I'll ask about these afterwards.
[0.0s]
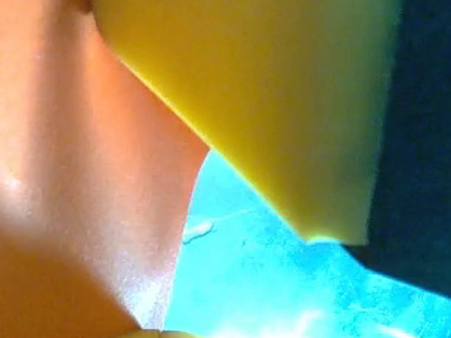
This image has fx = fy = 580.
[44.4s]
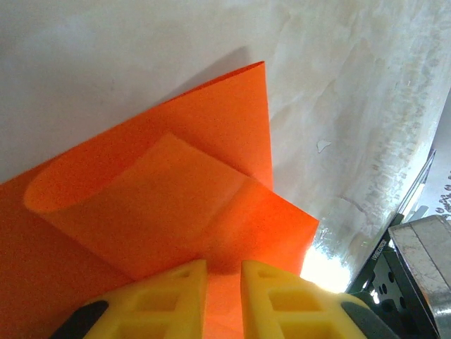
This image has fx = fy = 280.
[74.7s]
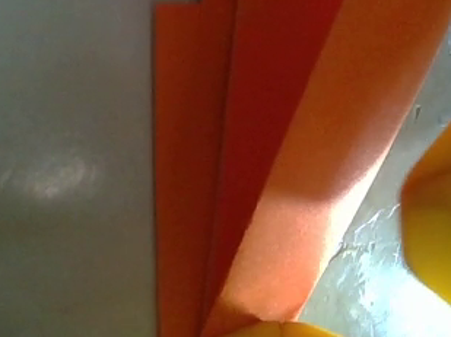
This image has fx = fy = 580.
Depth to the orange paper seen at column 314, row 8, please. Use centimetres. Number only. 6.9
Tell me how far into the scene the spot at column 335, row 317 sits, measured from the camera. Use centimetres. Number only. 11.1
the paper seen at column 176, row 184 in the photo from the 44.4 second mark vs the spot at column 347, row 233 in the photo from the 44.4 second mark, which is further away spot at column 347, row 233 in the photo from the 44.4 second mark
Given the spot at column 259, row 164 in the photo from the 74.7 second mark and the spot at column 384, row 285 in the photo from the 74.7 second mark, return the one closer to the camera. spot at column 259, row 164 in the photo from the 74.7 second mark
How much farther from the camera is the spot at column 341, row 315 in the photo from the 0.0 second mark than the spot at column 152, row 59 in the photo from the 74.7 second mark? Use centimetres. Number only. 8.6
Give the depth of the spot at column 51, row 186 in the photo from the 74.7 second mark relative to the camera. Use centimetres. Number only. 6.4
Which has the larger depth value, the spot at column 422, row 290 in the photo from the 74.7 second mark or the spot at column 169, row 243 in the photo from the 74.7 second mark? spot at column 422, row 290 in the photo from the 74.7 second mark
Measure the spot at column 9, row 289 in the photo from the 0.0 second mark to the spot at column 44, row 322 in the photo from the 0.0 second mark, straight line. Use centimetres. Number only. 0.9
